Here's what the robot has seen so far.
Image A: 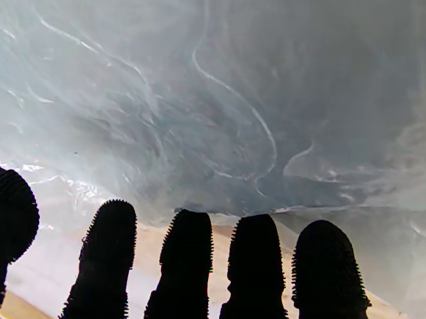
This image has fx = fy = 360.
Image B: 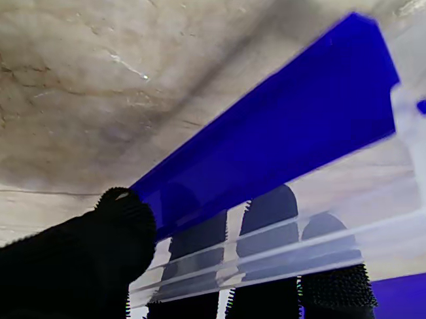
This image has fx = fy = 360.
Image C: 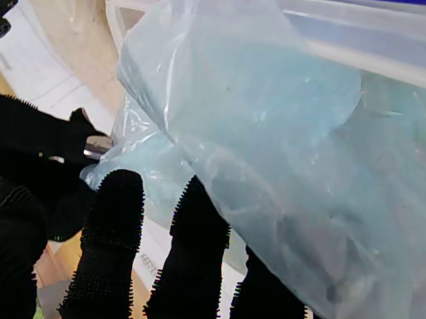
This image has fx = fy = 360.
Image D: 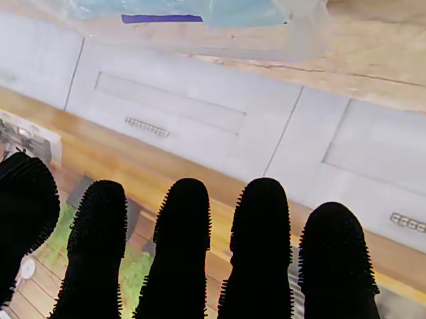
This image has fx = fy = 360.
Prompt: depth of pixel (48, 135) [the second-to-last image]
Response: 18.2 centimeters

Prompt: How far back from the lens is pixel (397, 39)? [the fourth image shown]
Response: 25.8 centimeters

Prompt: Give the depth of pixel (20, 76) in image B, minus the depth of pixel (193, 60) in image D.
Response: -37.3 centimeters

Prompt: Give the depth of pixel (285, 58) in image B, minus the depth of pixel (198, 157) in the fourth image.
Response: -34.1 centimeters

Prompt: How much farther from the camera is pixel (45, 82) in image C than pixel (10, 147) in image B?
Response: 61.7 centimeters

